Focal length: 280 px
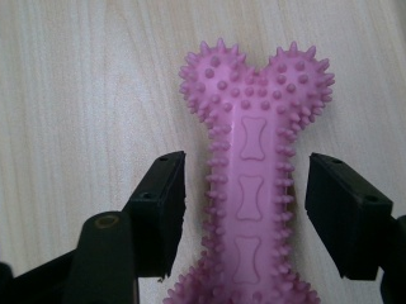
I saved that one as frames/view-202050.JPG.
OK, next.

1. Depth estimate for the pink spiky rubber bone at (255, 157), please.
80 mm
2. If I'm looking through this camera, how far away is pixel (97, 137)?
130 mm
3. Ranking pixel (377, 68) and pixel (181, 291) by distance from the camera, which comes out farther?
pixel (377, 68)
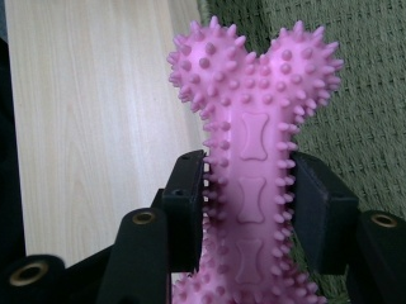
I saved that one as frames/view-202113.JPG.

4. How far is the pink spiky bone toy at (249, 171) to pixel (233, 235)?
19 mm
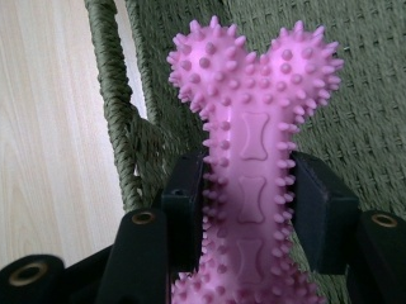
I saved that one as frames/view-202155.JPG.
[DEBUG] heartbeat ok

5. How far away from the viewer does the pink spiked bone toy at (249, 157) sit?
80 mm
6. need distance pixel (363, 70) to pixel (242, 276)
191 mm
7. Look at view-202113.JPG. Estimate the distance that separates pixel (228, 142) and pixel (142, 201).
225 mm
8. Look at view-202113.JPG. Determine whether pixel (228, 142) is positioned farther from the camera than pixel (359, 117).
no
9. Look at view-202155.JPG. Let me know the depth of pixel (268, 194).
79 mm
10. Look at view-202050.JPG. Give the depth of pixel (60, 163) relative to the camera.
130 mm
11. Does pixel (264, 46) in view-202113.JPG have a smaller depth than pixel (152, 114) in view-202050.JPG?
no
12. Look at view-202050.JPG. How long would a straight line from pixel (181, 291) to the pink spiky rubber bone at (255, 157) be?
45 mm
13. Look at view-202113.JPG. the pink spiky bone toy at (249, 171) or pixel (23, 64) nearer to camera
the pink spiky bone toy at (249, 171)
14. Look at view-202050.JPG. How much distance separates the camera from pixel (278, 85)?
82 mm
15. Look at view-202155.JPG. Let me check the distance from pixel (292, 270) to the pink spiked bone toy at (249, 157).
36 mm
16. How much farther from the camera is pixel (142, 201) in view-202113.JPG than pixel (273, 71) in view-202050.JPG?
206 mm
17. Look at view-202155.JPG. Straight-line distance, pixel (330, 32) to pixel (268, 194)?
184 mm
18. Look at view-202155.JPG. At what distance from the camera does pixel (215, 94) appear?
81 mm
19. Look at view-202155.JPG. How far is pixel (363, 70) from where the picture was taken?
200 mm
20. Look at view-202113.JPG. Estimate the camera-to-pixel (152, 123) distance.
299 mm
